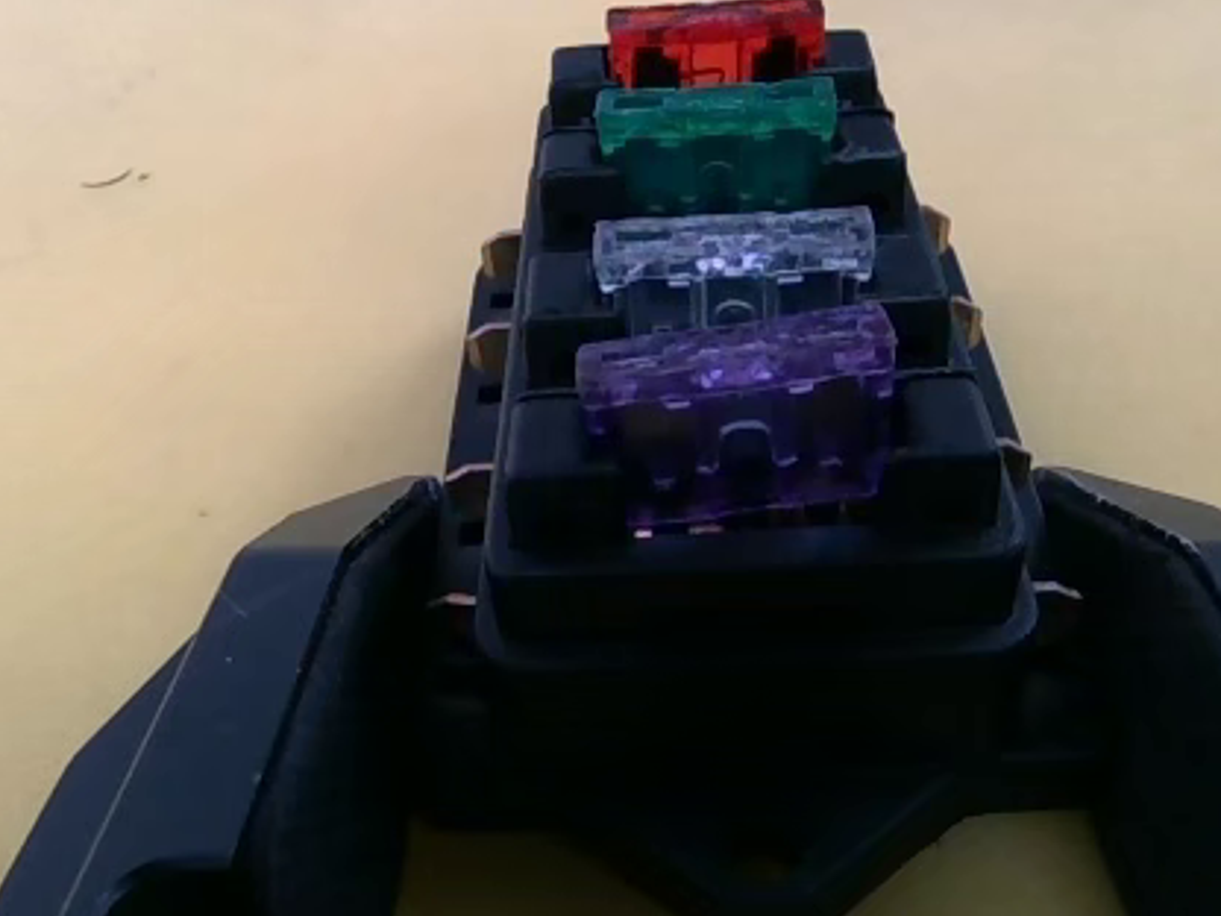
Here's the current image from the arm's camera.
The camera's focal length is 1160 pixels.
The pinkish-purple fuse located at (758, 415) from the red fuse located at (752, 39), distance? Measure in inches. 2.4 inches
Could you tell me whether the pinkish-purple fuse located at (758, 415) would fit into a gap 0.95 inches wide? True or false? True
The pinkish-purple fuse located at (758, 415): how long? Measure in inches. 0.8 inches
